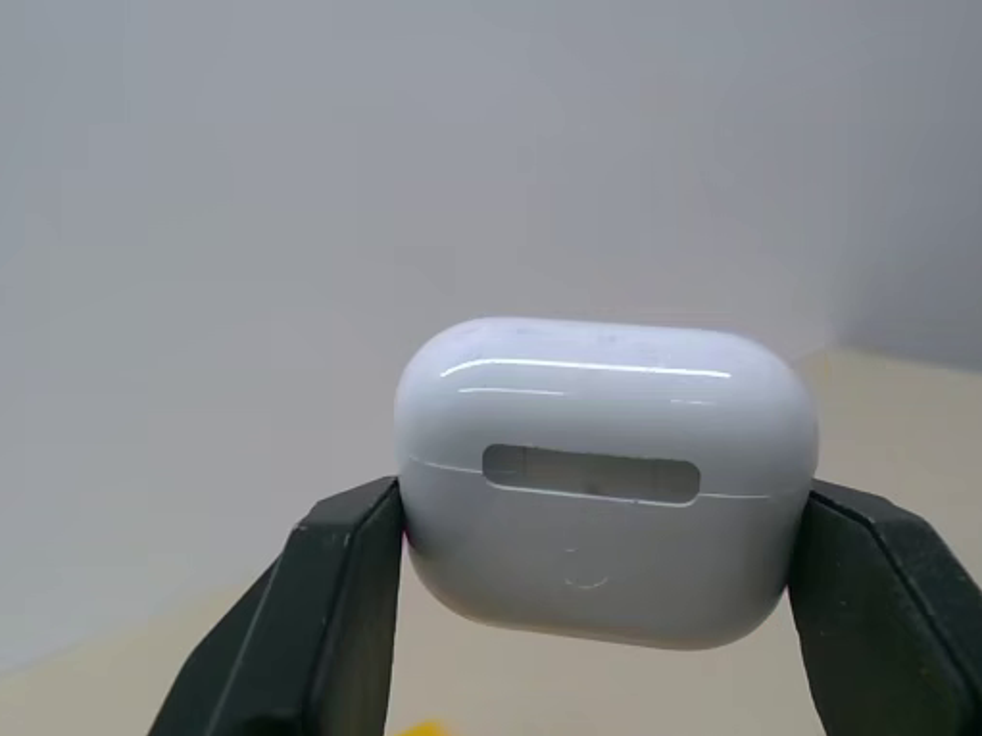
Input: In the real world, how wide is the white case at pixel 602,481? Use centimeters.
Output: 4.7 centimeters.
